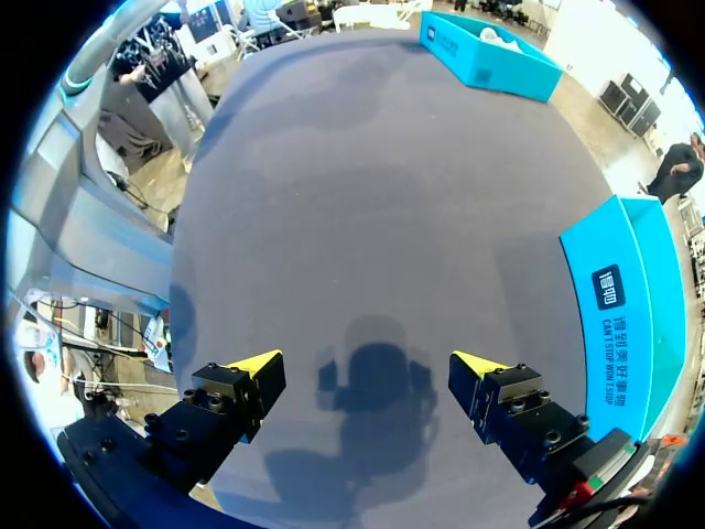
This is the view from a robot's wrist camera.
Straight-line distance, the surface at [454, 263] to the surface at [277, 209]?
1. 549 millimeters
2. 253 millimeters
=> 2
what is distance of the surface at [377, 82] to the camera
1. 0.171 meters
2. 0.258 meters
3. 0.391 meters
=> 3
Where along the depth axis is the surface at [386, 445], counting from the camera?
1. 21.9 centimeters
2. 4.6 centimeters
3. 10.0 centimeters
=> 1
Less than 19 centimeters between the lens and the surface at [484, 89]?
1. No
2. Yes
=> 1
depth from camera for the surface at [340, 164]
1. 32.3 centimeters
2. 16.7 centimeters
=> 1
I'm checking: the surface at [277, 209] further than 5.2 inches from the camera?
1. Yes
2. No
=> 1
